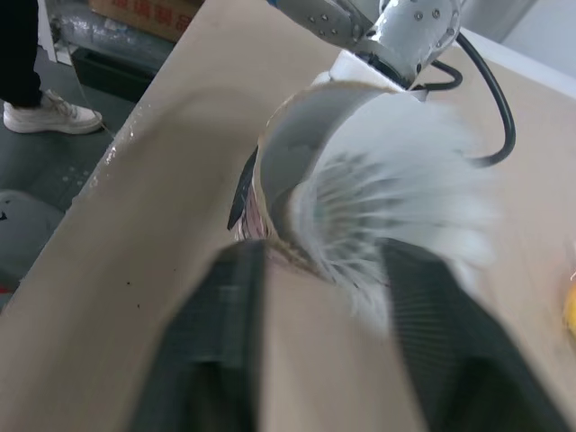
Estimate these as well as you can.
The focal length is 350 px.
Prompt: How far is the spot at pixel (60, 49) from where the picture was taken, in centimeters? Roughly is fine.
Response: The camera is 123 cm from the spot at pixel (60, 49).

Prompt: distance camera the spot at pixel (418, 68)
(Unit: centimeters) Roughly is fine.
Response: 23 cm from the camera.

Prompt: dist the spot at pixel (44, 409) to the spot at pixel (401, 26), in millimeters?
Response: ~280 mm

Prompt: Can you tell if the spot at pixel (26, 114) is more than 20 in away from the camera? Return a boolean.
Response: True

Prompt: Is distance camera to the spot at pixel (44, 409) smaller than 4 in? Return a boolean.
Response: False

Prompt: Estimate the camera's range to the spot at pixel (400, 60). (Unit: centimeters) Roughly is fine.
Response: Close to 22 cm.

